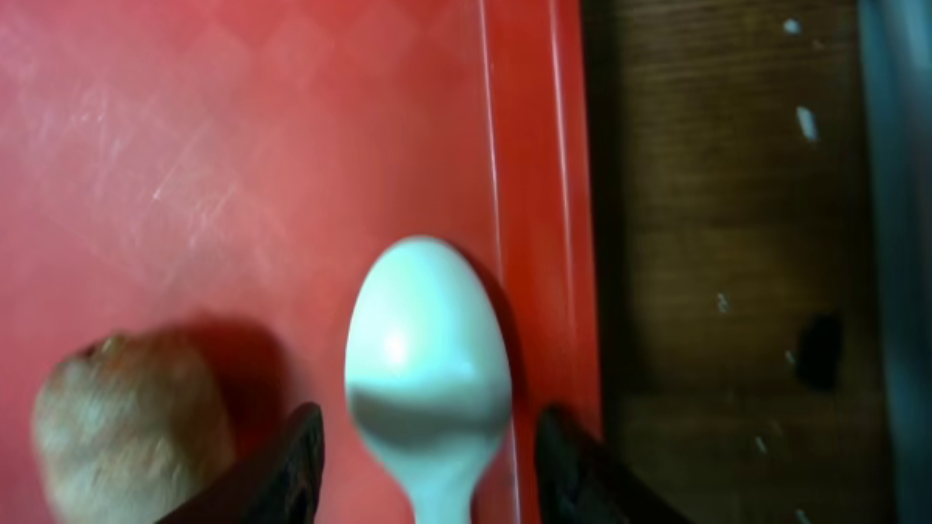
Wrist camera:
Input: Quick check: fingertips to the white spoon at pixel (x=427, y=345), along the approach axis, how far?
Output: Around 0.9 centimeters.
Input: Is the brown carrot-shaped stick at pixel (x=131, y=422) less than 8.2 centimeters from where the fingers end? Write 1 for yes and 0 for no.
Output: 1
